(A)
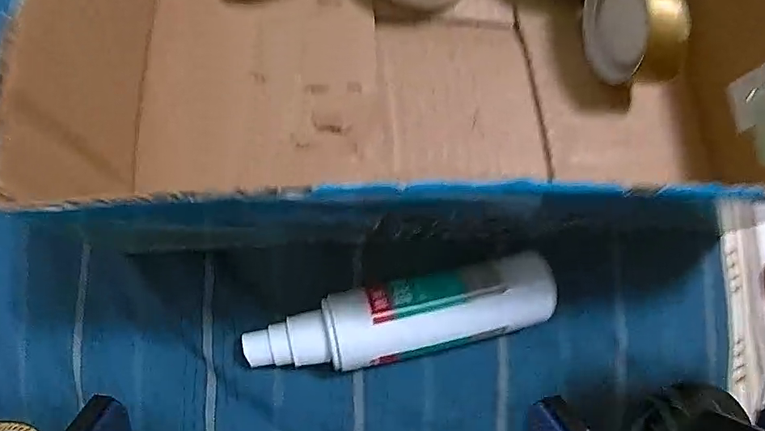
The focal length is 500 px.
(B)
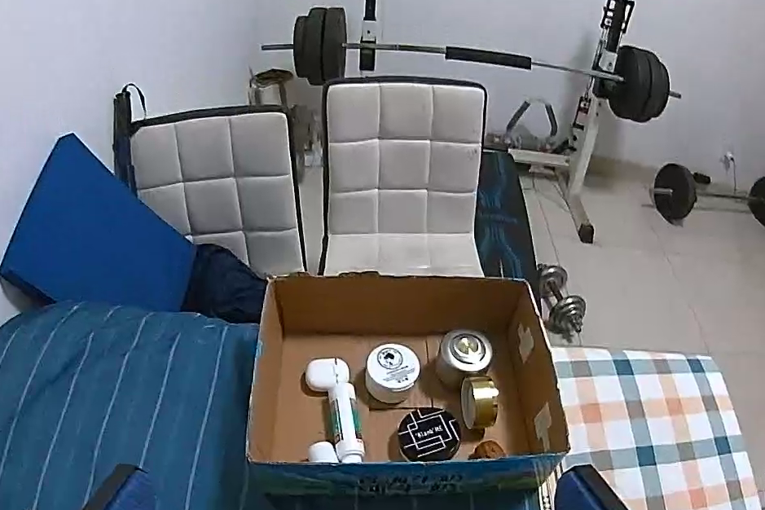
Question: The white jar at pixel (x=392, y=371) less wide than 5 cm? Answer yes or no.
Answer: no

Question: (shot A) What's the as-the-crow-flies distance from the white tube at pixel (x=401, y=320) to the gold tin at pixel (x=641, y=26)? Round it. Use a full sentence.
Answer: The white tube at pixel (x=401, y=320) and the gold tin at pixel (x=641, y=26) sit about 17 cm from each other.

